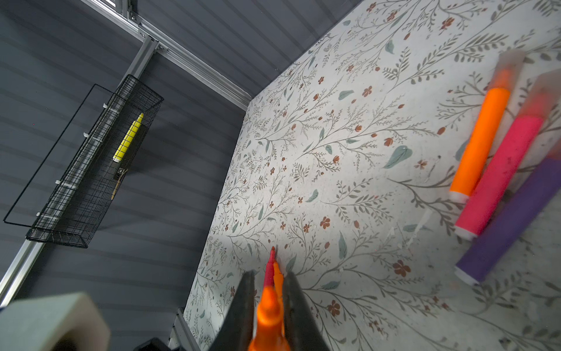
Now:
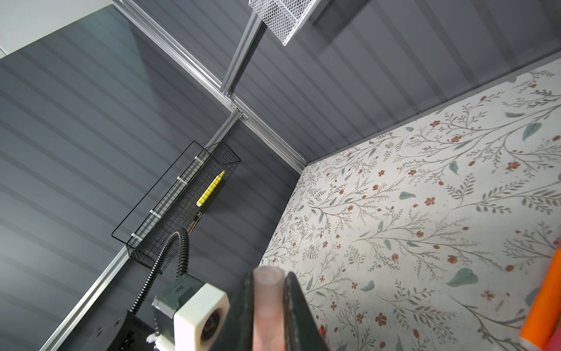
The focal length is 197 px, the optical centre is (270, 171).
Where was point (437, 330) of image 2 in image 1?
[375, 214]
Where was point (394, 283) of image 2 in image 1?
[335, 184]
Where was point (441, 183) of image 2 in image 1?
[377, 69]
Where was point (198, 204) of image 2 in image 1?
[116, 160]
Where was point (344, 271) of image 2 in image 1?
[291, 190]
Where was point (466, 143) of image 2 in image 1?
[402, 16]
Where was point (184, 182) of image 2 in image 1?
[97, 139]
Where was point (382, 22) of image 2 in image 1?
out of view
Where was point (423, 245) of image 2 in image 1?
[361, 138]
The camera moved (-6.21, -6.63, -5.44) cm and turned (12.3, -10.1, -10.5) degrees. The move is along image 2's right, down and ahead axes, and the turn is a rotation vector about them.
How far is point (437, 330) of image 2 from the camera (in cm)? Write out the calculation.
Match in image 1: (375, 214)
Lens distortion: small, but non-square pixels can throw off triangulation
Depth by eye ≈ 24.0 cm
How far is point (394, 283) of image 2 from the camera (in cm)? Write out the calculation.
Match in image 1: (335, 184)
Lens distortion: small, but non-square pixels can throw off triangulation
Depth by eye ≈ 31.0 cm
